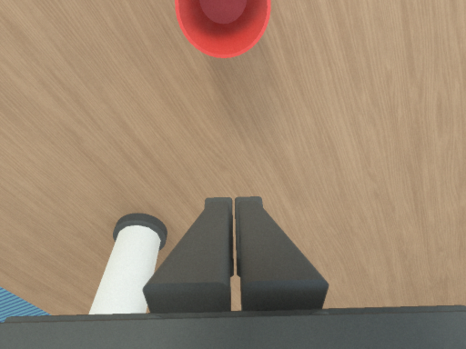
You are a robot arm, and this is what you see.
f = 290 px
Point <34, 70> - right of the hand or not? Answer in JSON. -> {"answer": false}
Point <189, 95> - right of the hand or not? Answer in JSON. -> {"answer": false}
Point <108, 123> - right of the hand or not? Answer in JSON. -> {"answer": false}
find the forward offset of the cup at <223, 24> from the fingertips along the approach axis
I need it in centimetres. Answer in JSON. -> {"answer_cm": 27.1}
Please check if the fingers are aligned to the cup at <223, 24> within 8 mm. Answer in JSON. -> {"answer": false}
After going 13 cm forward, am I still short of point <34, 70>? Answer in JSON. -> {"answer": true}
